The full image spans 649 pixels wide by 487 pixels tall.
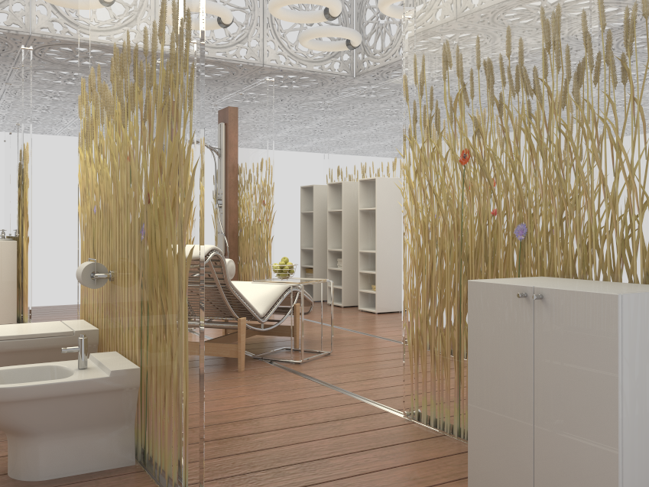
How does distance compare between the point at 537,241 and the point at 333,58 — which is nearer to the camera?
the point at 537,241

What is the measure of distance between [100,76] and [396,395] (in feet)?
7.30

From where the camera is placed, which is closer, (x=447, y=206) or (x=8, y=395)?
(x=8, y=395)

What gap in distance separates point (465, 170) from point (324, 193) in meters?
5.77

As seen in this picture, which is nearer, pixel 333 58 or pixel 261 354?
pixel 261 354

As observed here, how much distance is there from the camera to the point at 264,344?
537 centimetres

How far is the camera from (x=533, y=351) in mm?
2036

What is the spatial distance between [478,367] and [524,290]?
336 mm

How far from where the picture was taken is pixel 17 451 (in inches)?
97.4

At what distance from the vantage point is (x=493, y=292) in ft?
7.15

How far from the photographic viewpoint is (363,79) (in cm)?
842

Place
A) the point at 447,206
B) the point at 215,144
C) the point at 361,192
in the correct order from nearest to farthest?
the point at 447,206, the point at 361,192, the point at 215,144

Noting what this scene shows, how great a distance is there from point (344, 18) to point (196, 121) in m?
6.58

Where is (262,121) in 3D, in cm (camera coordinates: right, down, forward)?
(-70, -137, 764)

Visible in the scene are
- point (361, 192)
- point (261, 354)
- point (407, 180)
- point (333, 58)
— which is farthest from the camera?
point (333, 58)

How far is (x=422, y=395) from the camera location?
10.2 ft

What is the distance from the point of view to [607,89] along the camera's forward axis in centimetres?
222

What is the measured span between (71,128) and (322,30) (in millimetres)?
7151

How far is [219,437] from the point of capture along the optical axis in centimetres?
296

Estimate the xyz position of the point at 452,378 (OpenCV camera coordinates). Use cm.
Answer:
(55, 58, 292)

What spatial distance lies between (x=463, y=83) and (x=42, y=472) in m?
2.22

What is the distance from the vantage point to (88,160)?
3.47 metres

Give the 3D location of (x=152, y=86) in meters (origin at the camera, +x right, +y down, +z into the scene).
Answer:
(-0.61, -0.56, 2.42)
